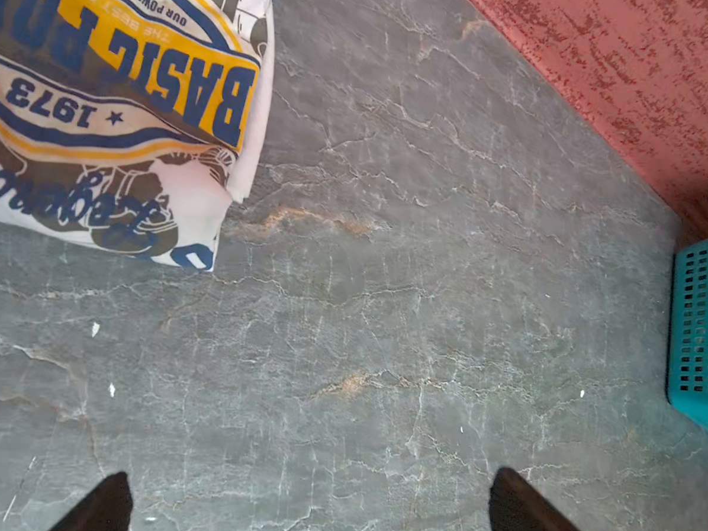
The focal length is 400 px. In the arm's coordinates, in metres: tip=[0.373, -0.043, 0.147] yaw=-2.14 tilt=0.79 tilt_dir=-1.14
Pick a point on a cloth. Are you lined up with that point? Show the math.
Cloth: at (28, 67)
Going straight down, the gripper lands at: (181, 411)
Error right in the picture ≈ -0.079 m
Error up in the picture ≈ 0.145 m
Picture right, in the arm's axes = (cos(yaw), sin(yaw)) = (cos(-2.14), sin(-2.14)) = (-0.539, -0.842)
Picture up, in the arm's axes = (-sin(yaw), cos(yaw)) = (0.842, -0.539)
Move = error right * picture right + error up * picture up = -0.079 * (-0.539, -0.842) + 0.145 * (0.842, -0.539) = (0.165, -0.012) m
Target = tip + move = (0.373, -0.043) + (0.165, -0.012) = (0.538, -0.055) m
Length of the move = sqrt(0.165^2 + (-0.012)^2) = 0.165 m
Lined up (within 0.02 m)? 0.165 >= 0.02, so no
